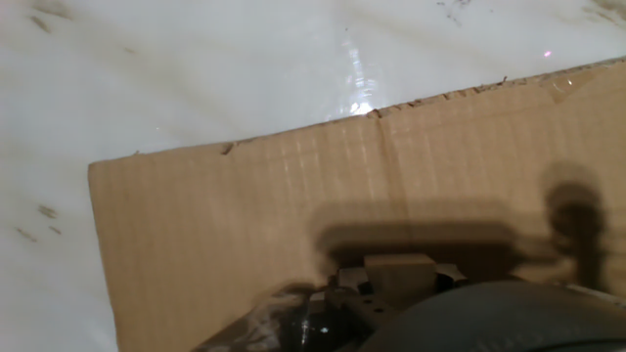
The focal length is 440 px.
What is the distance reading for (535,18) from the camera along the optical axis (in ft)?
0.723

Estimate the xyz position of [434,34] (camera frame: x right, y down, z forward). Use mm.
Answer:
(58, -72, 223)

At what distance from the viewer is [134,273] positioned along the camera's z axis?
0.712 feet

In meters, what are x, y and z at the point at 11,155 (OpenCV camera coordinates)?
(-0.160, -0.012, 0.230)

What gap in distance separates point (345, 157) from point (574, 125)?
0.364 ft

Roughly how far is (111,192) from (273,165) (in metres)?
0.080

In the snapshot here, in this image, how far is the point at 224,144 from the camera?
0.220m

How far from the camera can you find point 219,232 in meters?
0.217

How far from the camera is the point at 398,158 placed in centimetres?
21.8

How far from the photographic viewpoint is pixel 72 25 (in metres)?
0.230

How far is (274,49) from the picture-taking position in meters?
0.226

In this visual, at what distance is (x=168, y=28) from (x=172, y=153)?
6.5 cm

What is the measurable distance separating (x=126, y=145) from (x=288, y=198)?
3.47 inches

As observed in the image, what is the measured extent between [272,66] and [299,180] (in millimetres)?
60

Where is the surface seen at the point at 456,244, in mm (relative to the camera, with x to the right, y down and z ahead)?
(66, 32, 216)

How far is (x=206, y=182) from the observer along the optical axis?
0.217 metres

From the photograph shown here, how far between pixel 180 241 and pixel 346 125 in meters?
0.099

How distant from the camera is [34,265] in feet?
0.750
